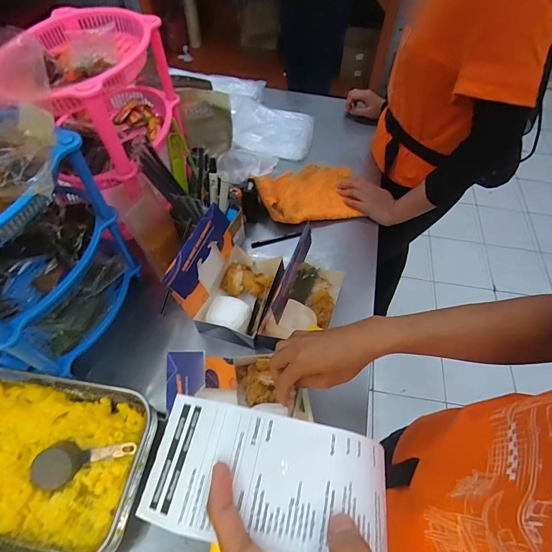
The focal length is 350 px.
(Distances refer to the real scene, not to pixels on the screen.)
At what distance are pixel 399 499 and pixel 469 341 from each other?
0.204 metres

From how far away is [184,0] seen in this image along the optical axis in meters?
1.970

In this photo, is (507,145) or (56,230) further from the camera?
(507,145)

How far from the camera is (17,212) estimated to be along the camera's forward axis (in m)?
0.394

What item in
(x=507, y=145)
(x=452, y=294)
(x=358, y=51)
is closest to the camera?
(x=507, y=145)

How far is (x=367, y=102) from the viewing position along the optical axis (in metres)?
1.008

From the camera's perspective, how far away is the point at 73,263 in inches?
21.03

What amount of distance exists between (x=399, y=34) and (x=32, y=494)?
276.5cm

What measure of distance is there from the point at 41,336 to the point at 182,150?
411mm

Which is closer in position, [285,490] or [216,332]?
[285,490]

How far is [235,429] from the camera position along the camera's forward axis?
9.38 inches

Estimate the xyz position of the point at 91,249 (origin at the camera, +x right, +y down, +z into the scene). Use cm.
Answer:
(-28.1, -4.1, 55.0)

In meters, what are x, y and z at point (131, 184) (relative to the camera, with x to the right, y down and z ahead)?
(-0.238, -0.152, 0.594)

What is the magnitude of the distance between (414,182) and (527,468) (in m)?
0.704

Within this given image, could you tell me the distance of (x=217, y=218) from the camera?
24.43 inches

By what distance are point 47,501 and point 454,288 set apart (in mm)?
1760

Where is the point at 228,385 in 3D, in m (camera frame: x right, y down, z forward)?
(-0.070, 0.163, 0.531)

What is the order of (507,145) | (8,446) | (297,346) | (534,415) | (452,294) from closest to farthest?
1. (534,415)
2. (297,346)
3. (8,446)
4. (507,145)
5. (452,294)

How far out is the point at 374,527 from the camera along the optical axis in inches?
9.04

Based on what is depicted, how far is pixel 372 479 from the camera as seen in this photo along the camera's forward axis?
9.69 inches

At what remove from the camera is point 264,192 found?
763mm

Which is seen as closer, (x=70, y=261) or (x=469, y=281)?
(x=70, y=261)

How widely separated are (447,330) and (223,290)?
16.38 inches
